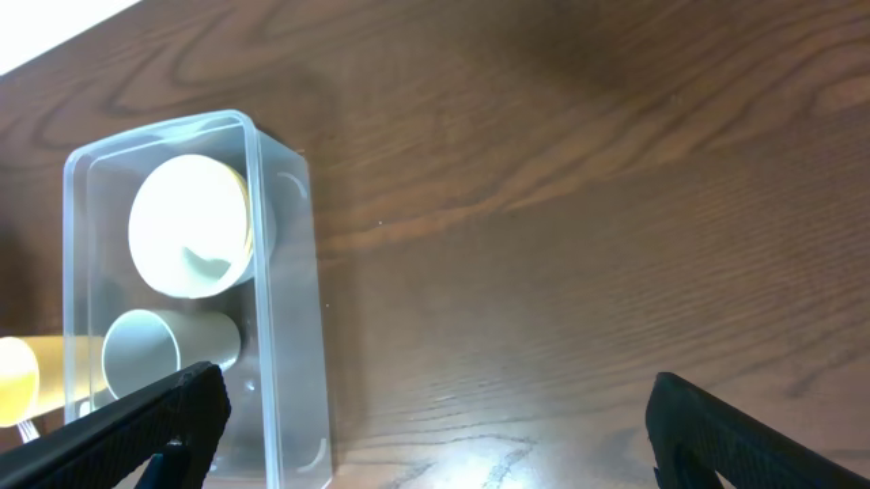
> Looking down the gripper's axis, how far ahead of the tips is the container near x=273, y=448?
13.7 cm
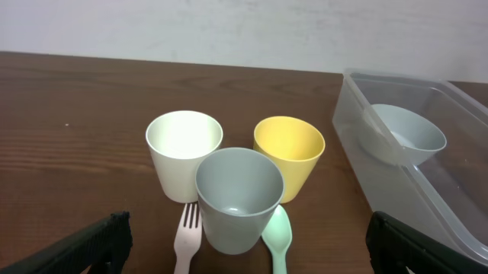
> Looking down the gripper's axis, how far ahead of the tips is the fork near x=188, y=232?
11.3 cm
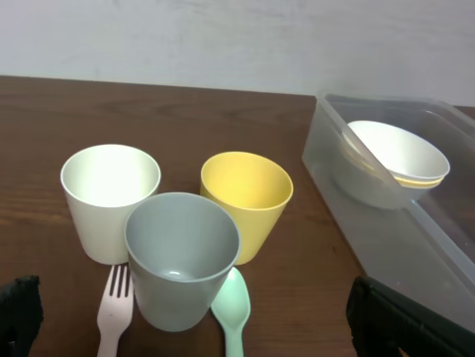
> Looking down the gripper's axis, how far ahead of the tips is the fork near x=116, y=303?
11.2 cm
